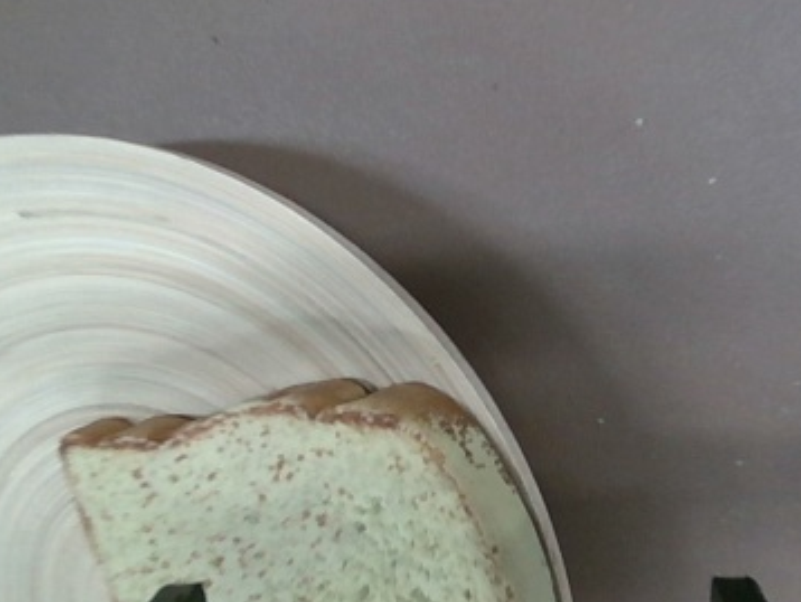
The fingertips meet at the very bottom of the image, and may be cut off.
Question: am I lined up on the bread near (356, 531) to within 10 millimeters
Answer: no

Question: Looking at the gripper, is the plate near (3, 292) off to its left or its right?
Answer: left

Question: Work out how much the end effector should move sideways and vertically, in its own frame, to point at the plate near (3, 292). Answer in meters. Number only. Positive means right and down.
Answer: -0.138, -0.047

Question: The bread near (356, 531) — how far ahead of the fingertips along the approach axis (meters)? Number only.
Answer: 0.053

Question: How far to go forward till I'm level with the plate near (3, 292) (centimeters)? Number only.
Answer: 9.3

